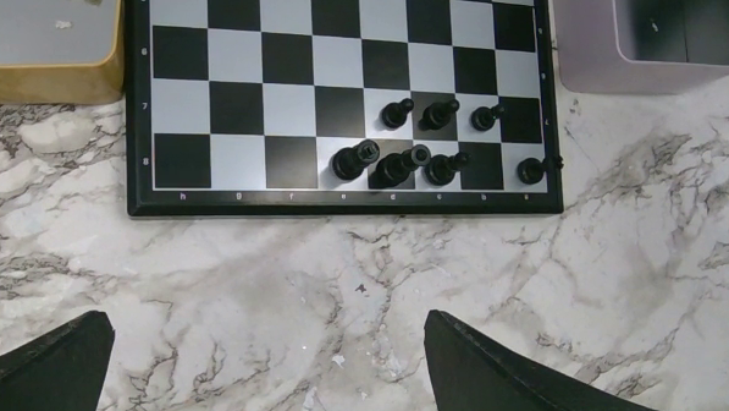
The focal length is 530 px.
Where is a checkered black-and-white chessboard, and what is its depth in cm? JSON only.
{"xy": [257, 54], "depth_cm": 31.4}
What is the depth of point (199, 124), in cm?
30.4
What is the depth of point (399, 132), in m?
0.331
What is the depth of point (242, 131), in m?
0.309
